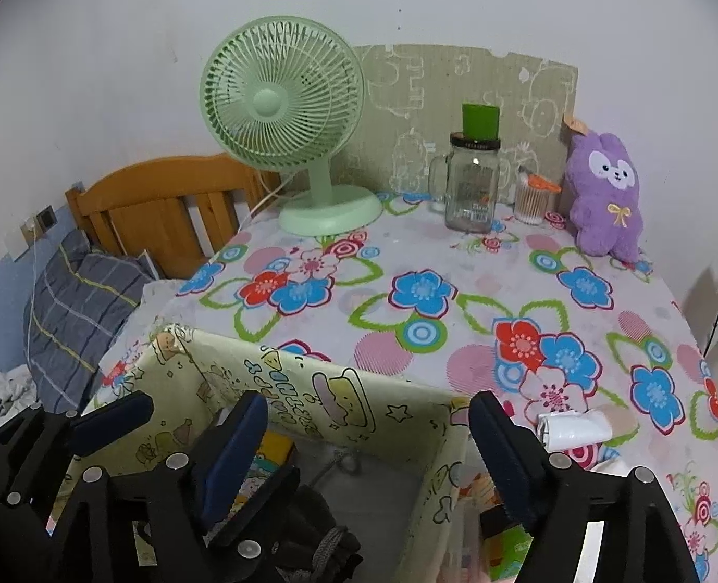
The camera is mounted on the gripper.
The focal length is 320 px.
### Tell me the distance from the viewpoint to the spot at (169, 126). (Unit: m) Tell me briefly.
The depth of the spot at (169, 126) is 0.597 m.

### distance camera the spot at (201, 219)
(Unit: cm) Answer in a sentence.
The camera sees the spot at (201, 219) at a depth of 75.1 cm.

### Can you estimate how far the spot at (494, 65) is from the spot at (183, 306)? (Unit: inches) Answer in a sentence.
The direct distance between the spot at (183, 306) and the spot at (494, 65) works out to 23.2 in.

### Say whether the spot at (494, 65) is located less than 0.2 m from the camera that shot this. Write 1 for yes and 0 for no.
0

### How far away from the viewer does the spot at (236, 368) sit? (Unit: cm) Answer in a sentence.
From where the picture was taken, the spot at (236, 368) is about 18.0 cm away.

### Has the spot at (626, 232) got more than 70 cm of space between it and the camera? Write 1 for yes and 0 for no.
0

